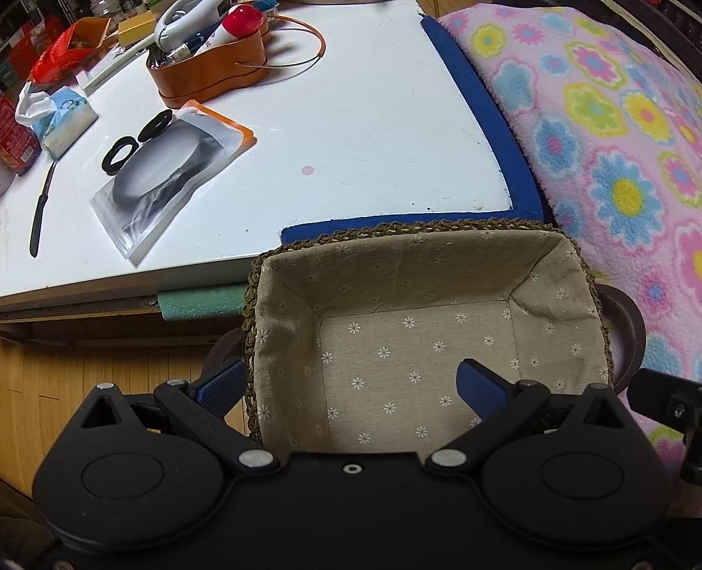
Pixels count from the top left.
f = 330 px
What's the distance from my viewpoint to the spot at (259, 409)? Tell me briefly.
The spot at (259, 409) is at a depth of 0.17 m.
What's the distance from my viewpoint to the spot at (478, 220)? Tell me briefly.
The spot at (478, 220) is at a depth of 0.20 m.
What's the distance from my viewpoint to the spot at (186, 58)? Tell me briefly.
The spot at (186, 58) is at a depth of 0.25 m.
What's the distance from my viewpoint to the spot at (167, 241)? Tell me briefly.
The spot at (167, 241) is at a depth of 0.24 m.
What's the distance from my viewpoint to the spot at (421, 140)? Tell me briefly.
The spot at (421, 140) is at a depth of 0.26 m.
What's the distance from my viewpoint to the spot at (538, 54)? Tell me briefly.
The spot at (538, 54) is at a depth of 0.23 m.
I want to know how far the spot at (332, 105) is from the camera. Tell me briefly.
Looking through the camera, the spot at (332, 105) is about 0.28 m away.
